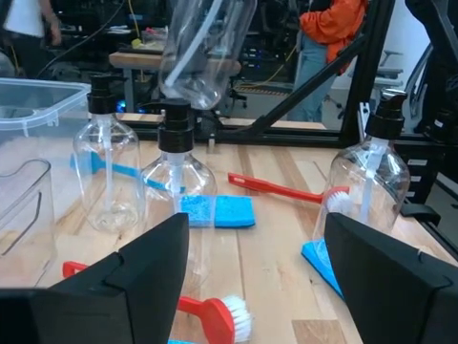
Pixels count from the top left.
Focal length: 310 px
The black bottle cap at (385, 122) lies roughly 20.7 cm from the fingertips.
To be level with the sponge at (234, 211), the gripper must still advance 28.0 cm.
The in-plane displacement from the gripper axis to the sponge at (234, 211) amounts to 0.7 cm left and 13.4 cm down.
